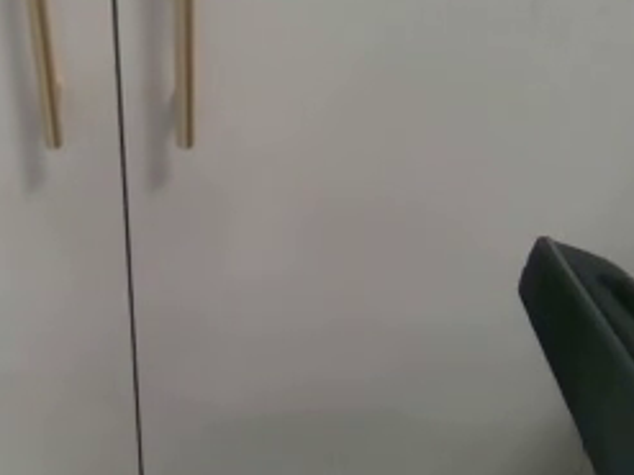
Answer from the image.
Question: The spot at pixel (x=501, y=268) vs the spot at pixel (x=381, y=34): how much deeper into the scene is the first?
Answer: 12.8 cm

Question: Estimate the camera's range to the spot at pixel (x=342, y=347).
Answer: 65.9 cm

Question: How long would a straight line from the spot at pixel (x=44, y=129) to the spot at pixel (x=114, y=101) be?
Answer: 4.7 cm

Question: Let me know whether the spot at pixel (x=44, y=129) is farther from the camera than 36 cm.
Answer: yes

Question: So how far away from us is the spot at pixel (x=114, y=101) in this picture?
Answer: 49.9 cm

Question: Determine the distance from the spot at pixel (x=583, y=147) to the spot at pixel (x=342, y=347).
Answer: 21.8 cm

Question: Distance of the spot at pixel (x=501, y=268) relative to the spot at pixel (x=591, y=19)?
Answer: 18.3 cm

